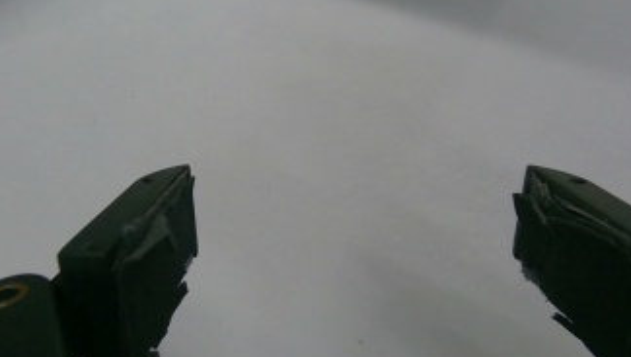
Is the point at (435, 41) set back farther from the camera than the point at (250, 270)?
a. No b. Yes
b
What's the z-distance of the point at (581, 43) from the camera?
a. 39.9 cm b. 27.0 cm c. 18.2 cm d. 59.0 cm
c
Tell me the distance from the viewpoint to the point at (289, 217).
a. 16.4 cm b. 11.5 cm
a
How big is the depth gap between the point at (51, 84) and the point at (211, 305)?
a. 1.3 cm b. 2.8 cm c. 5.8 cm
c
